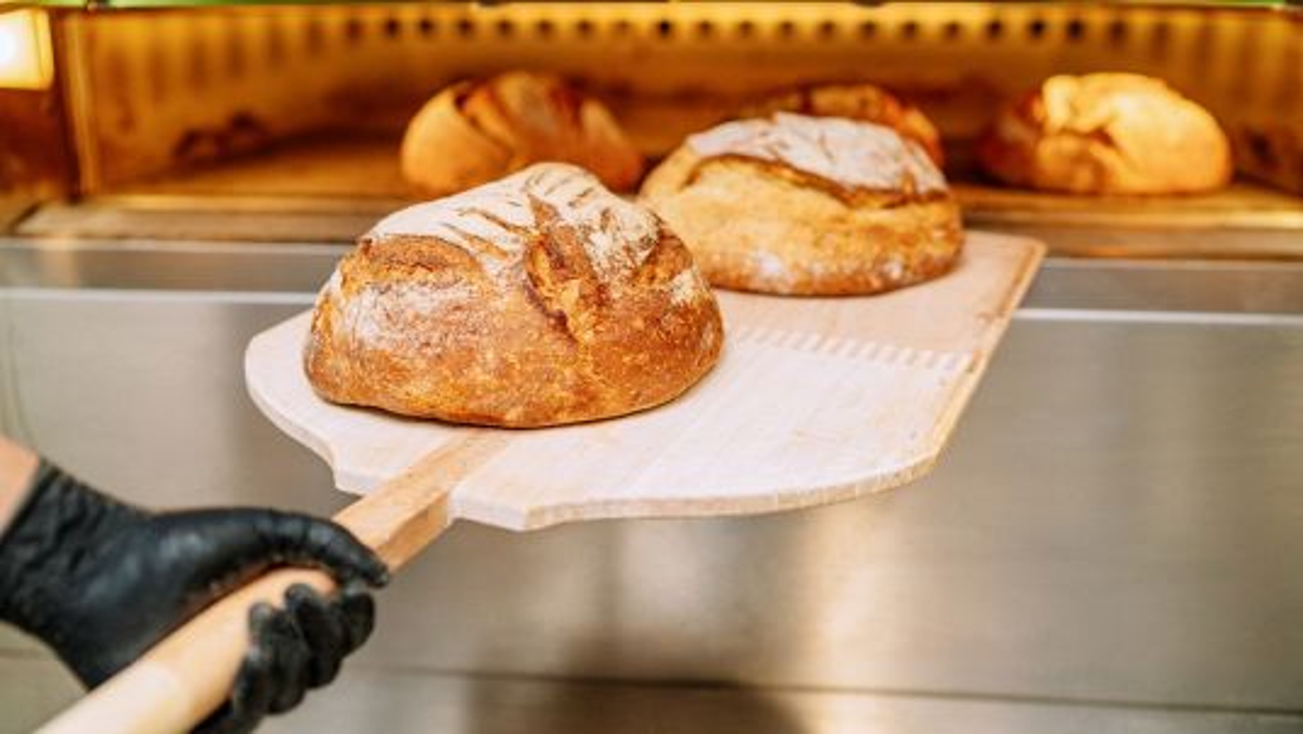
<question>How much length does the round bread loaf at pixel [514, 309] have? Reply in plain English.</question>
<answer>Along its longest axis, the round bread loaf at pixel [514, 309] measures 230 millimeters.</answer>
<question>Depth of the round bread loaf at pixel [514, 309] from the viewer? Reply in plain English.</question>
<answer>The depth of the round bread loaf at pixel [514, 309] is 1135 millimeters.</answer>
